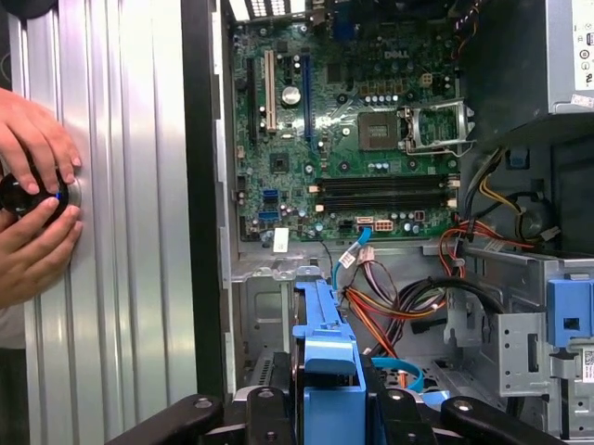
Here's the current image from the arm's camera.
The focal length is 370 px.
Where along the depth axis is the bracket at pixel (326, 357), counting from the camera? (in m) 0.122 m
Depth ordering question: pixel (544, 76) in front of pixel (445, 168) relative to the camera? yes
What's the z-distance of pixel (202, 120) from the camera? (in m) 0.253 m
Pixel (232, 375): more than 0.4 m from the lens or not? no
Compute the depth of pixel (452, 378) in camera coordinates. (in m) 0.383 m
